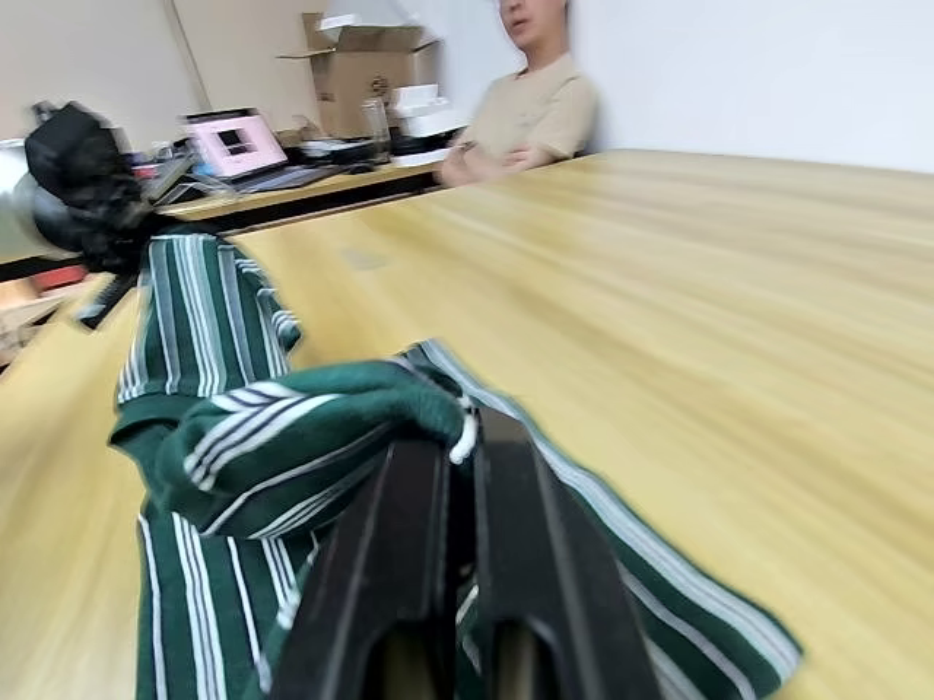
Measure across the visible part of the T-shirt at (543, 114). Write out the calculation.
True span ≈ 33.8 cm
Endpoints: (471, 141), (596, 95)
Span in the image = √((596 - 471)² + (141 - 95)²) = 133 px
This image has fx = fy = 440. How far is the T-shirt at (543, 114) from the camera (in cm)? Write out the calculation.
Distance = focal length × true span / span in the image = 440 × 33.8 / 133 = 111.8 cm
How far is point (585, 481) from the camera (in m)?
0.23
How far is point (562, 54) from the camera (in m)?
1.05
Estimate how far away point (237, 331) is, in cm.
25.2
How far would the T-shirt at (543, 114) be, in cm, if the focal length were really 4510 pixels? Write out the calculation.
Distance = focal length × true span / span in the image = 4510 × 33.8 / 133 = 1146.2 cm
